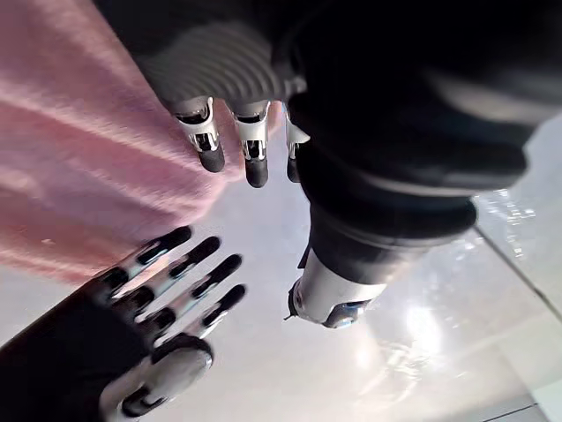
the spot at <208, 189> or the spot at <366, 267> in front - the spot at <366, 267>
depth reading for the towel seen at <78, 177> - 19.6 centimetres
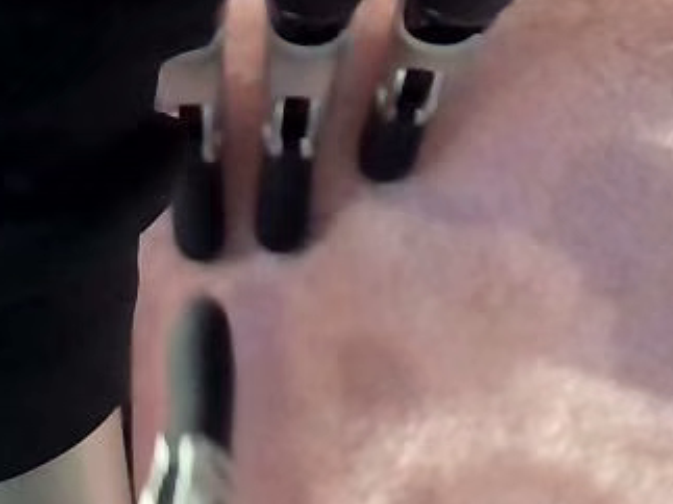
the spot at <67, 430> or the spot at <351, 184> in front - the spot at <67, 430>
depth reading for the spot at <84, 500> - 7.3 centimetres
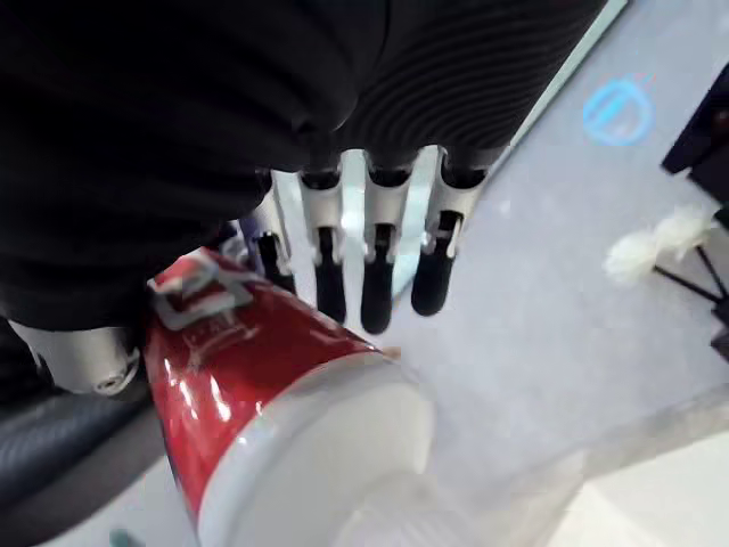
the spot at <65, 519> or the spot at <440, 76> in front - the spot at <440, 76>
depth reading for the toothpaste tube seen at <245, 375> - 7.2 centimetres
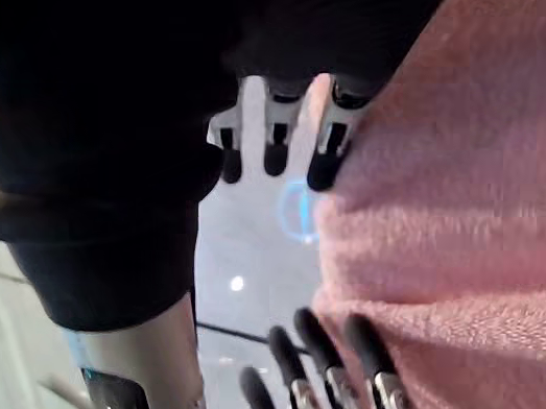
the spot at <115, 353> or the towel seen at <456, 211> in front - the spot at <115, 353>
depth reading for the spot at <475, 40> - 12.2 centimetres
